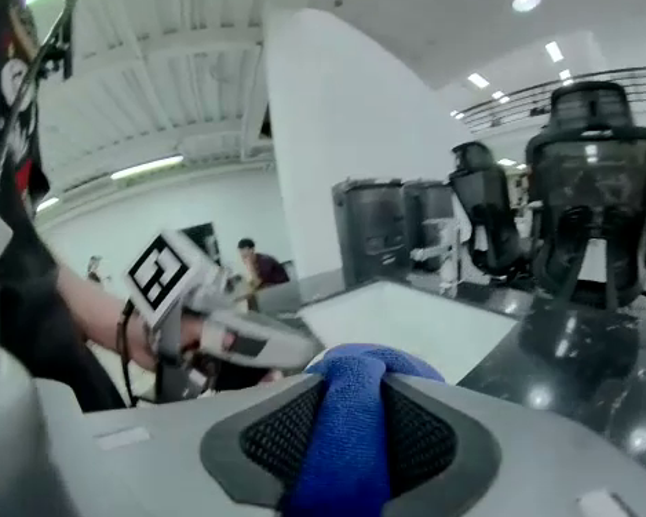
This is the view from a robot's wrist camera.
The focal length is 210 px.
Query: Could you estimate how far the spot at 203,173 is from the camera?
Result: 3.71 m.
Query: Checking: how far is the spot at 280,297 from my camera right now?
Result: 0.69 m.
Query: How far is it from the spot at 203,173 over to the spot at 362,436?
Result: 4.66 m.
Query: For this image, determine the depth of the spot at 295,447.
Result: 0.07 m.
Query: How far back from the lens is the spot at 227,115?
Result: 2.68 m.
